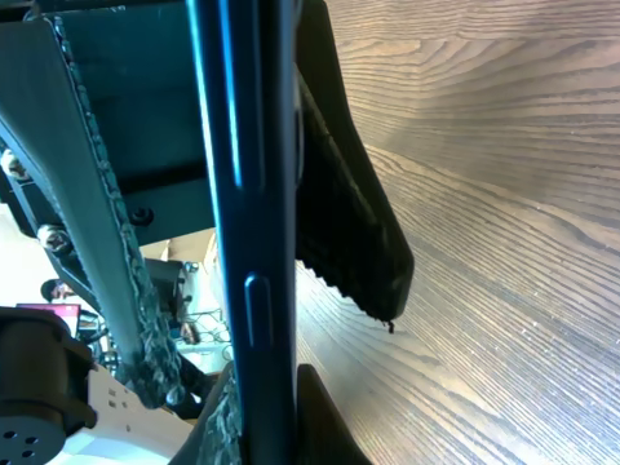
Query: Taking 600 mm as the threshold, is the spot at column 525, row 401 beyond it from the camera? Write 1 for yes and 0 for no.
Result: 0
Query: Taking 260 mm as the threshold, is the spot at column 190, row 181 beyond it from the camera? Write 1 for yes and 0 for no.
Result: 0
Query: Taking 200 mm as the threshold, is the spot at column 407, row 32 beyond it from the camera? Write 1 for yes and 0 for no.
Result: 1
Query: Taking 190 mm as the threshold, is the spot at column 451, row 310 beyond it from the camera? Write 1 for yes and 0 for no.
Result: 1
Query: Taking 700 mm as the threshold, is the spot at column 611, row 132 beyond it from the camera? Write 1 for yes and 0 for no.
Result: 0
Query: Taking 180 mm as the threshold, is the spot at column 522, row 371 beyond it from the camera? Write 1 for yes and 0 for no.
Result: 1
